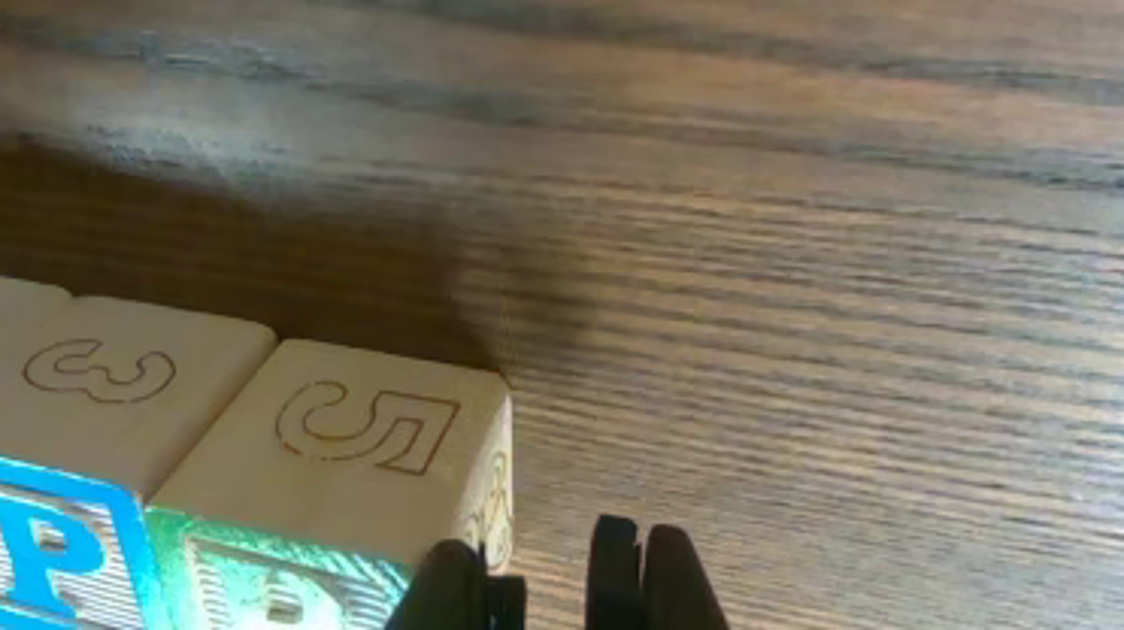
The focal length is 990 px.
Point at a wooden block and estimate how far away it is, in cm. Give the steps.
Pixel: (349, 467)
Edge pixels: (180, 629), (491, 372)
Apparent size = √((491 − 180)² + (629 − 372)²) = 403 px
True size ≈ 4.3 cm
Depth = focal length × true size ÷ apparent size = 990 × 4.3 ÷ 403 = 10.6 cm
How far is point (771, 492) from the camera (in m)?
0.113
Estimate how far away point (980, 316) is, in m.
0.096
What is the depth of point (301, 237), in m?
0.116
